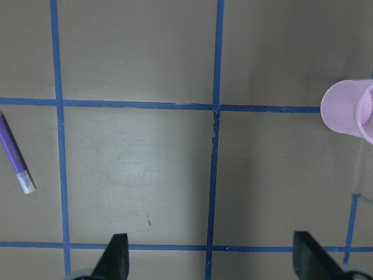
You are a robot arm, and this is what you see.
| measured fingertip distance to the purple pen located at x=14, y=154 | 15.1 in. |
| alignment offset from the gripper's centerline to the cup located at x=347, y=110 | Right 7.6 in / up 3.0 in. |
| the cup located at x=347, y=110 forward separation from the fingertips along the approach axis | 7.8 in. |
